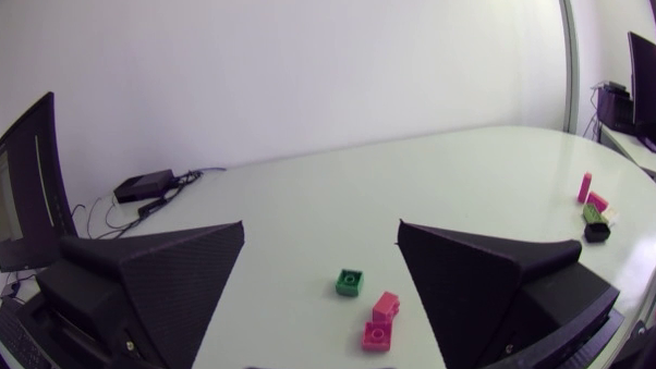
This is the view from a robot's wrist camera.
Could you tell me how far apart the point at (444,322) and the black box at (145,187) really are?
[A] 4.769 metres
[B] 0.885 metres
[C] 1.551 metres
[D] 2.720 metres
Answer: [B]
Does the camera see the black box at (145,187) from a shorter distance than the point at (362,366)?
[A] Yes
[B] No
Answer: [B]
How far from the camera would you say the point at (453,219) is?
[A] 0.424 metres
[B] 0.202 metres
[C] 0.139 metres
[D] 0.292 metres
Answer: [A]
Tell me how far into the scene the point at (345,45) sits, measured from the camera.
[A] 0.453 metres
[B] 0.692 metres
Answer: [B]
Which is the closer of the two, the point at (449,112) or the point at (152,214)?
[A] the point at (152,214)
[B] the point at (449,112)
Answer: [A]
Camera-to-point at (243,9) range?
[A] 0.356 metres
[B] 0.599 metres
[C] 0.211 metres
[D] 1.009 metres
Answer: [B]
